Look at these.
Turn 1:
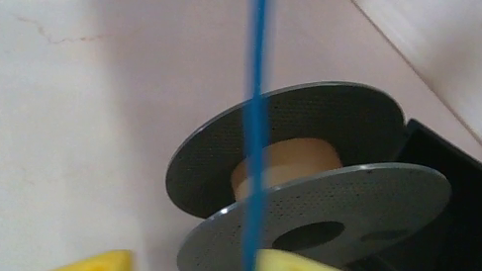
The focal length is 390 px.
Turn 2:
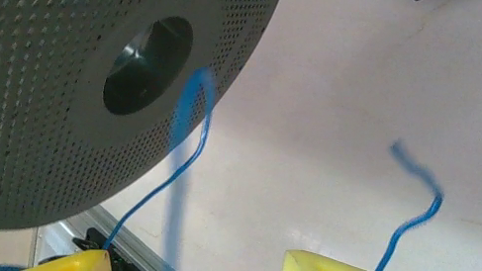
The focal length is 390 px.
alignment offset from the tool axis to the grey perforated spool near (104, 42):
left by 33 mm, then up by 38 mm
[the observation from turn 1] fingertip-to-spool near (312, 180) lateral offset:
right by 62 mm
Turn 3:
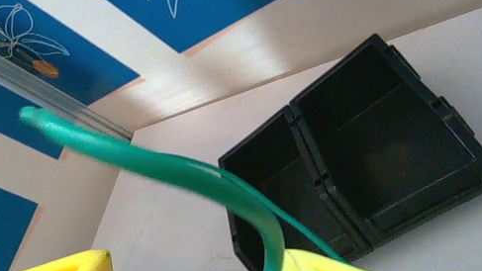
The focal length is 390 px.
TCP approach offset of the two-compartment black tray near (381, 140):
313 mm
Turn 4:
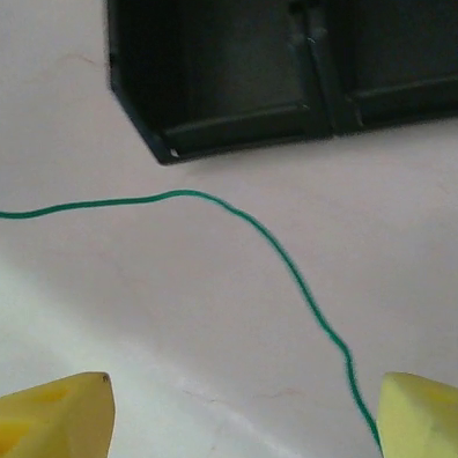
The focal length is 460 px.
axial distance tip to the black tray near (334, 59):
174 mm
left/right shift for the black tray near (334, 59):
right by 45 mm
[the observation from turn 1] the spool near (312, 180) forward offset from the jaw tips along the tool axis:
104 mm
